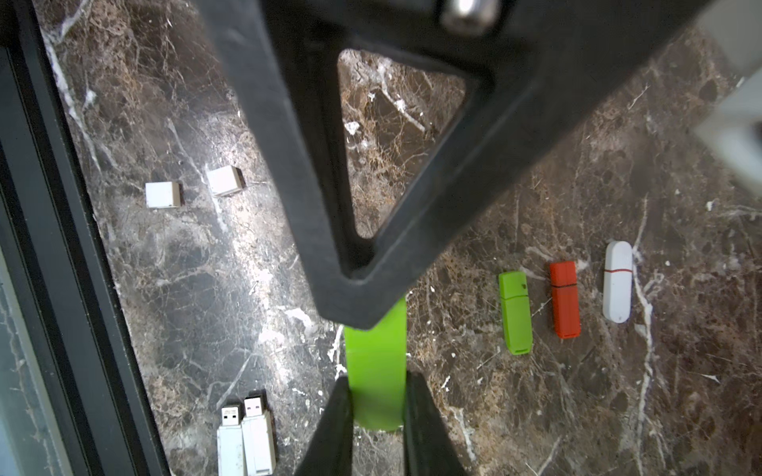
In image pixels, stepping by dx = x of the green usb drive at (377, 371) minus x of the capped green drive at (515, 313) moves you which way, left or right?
left
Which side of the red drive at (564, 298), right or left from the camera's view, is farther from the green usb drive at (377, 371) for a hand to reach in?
right
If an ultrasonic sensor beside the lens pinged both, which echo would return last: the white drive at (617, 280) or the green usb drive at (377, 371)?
the white drive
